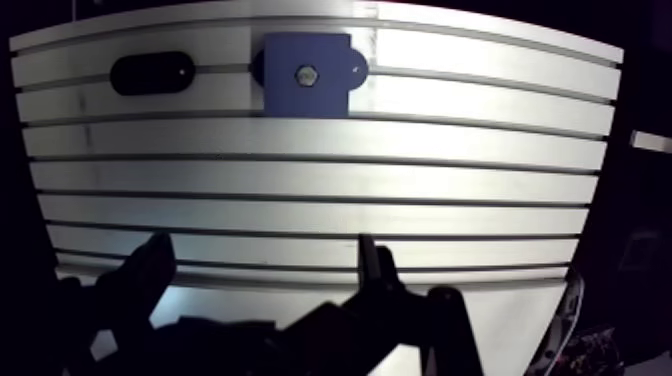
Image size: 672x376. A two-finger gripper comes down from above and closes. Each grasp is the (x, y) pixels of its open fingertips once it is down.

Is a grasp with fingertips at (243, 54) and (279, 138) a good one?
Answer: No

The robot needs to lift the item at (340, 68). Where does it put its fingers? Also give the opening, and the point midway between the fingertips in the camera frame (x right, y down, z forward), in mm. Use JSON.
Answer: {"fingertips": [[261, 71], [357, 73]], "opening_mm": 90, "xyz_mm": [-21, -117, 342]}

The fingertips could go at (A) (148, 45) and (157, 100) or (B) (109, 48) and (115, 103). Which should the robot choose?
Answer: A

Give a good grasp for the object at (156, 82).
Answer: [[151, 44], [153, 102]]

